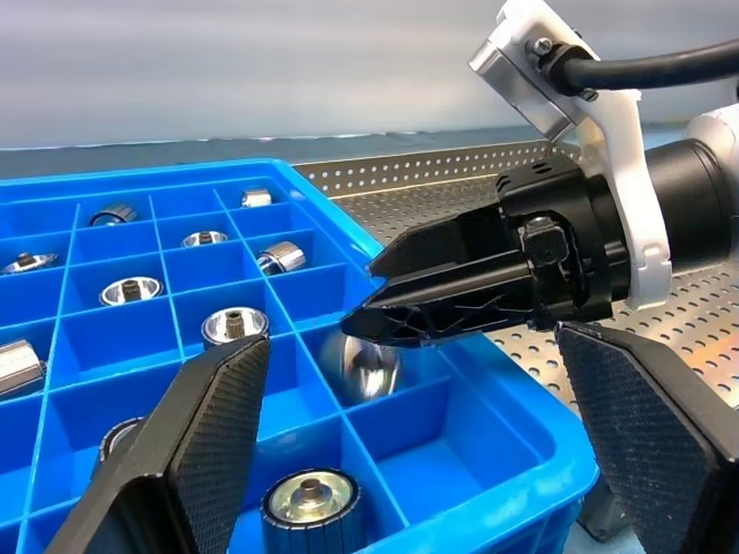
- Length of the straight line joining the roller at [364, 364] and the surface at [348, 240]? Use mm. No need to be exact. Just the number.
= 90
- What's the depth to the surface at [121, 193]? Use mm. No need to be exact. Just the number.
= 347
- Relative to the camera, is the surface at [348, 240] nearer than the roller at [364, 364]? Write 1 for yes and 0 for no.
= 0
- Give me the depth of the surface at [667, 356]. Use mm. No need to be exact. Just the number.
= 78
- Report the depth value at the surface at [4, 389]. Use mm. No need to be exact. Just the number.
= 192
